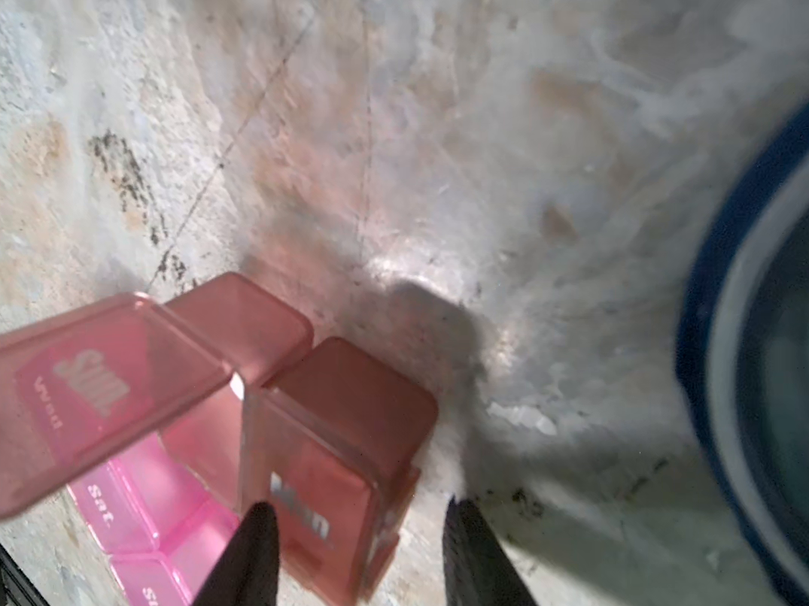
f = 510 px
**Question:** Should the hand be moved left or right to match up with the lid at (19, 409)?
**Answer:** left

